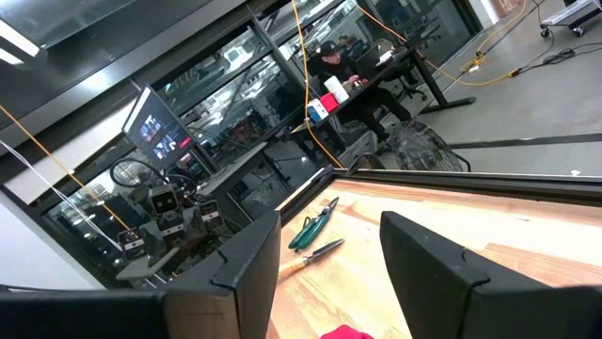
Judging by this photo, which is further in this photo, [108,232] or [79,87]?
[108,232]

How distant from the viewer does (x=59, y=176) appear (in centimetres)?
317.6

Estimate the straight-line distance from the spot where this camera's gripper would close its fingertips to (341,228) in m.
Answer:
0.475

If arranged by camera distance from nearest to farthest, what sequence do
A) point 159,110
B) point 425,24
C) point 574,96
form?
point 159,110 → point 574,96 → point 425,24

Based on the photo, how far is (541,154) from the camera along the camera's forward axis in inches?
66.91

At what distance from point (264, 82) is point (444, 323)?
384.5 cm

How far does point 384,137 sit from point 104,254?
336.3cm

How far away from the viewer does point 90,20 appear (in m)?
3.069

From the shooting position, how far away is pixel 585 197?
0.289 meters

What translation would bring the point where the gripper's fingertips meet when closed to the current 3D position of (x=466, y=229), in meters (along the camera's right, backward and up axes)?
(0.180, -0.257, -0.052)

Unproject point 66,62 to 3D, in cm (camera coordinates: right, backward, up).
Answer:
(-244.5, -304.8, 109.1)

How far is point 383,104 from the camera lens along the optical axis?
320.0 cm

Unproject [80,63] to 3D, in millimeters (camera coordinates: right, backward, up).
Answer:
(-2332, -3087, 1095)

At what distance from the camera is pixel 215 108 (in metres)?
3.567

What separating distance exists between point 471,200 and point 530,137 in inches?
75.16

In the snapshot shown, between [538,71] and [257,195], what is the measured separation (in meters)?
2.997

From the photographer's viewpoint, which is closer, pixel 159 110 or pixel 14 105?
pixel 159 110

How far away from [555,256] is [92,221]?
13.151 ft

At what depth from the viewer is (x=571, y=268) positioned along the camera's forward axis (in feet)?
0.826

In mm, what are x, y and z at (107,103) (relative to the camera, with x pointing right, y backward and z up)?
(-2159, -3254, 727)

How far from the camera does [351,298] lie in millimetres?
396

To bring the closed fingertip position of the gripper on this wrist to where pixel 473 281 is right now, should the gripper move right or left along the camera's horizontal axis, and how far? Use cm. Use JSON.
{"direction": "right", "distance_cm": 2.2}

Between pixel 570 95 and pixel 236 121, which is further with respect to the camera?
pixel 236 121

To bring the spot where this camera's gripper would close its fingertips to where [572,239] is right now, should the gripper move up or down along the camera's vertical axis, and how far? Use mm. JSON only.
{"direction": "down", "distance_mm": 43}

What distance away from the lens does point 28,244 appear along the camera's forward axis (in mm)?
2993

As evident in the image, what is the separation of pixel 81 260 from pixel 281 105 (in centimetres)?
282.4

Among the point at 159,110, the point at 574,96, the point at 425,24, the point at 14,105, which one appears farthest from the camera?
the point at 425,24
